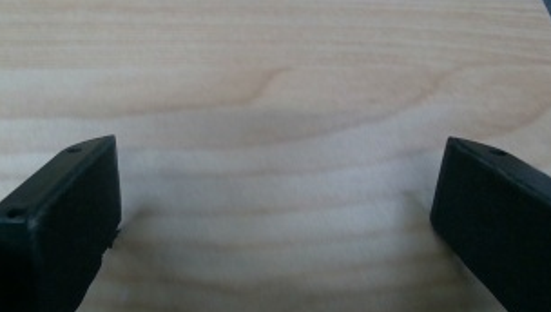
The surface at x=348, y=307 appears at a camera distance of 10.1cm.
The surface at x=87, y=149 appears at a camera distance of 7.8cm.
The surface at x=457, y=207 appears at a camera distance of 8.8cm.
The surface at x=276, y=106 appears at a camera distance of 12.2cm.
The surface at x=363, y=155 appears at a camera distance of 11.7cm.
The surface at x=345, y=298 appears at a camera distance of 10.1cm.
